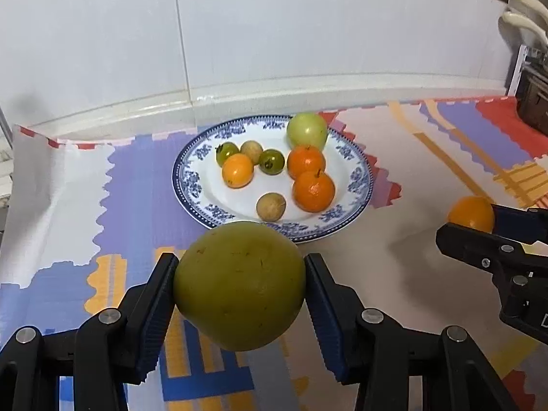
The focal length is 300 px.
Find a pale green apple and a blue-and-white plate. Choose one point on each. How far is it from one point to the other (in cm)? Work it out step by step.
Pale green apple: at (306, 130), depth ≈ 32.6 cm
Blue-and-white plate: at (190, 184), depth ≈ 30.7 cm
Offset across the image ≈ 13.9 cm
Depth offset = 32.6 − 30.7 = 1.9 cm
Total distance = √(offset across the image² + depth offset²) = √(13.9² + 1.9²) = 14.0 cm
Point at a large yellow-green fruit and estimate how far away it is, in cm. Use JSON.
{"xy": [238, 285], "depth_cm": 8.6}
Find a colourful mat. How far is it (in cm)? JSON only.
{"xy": [49, 222], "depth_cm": 28.9}
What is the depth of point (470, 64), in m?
0.430
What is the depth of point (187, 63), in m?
0.358
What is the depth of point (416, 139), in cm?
37.7
